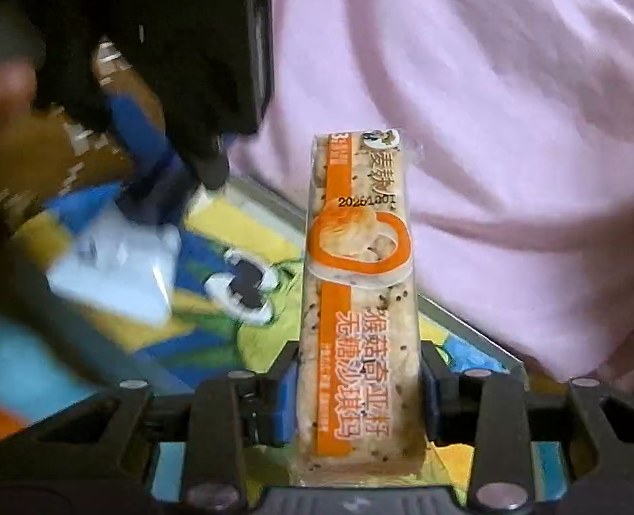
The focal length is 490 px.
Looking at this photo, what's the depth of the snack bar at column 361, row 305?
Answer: 12.4 centimetres
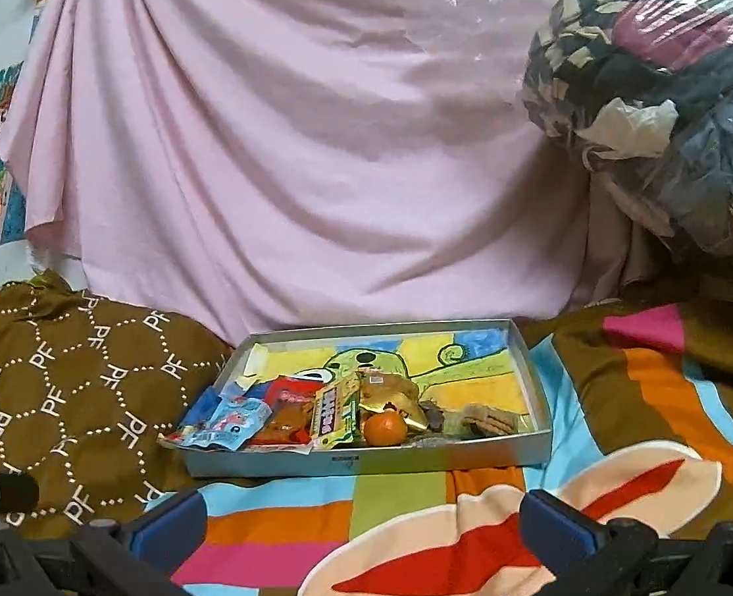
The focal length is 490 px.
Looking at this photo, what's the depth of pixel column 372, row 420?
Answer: 40.5 centimetres
